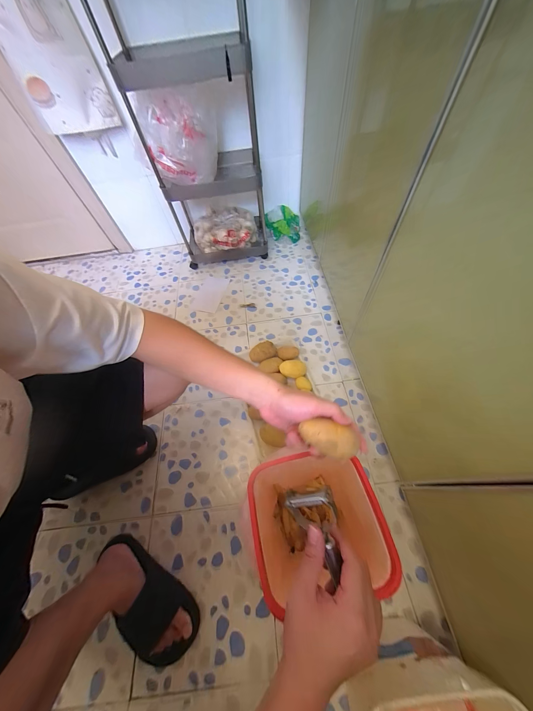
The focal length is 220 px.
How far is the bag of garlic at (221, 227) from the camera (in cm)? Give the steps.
Opposite edges: (194, 235), (256, 225)
Actual size: about 29.1 cm
Apparent size = sqrt((256 - 194)^2 + (235 - 225)^2) = 63 px
Depth = focal length * actual size / apparent size = 220 * 29.1 / 63 = 101.6 cm
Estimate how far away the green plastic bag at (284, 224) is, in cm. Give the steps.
Opposite edges: (277, 206), (277, 240)
Actual size: about 17.4 cm
Apparent size = 240 - 206 = 34 px
Depth = focal length * actual size / apparent size = 220 * 17.4 / 34 = 112.6 cm
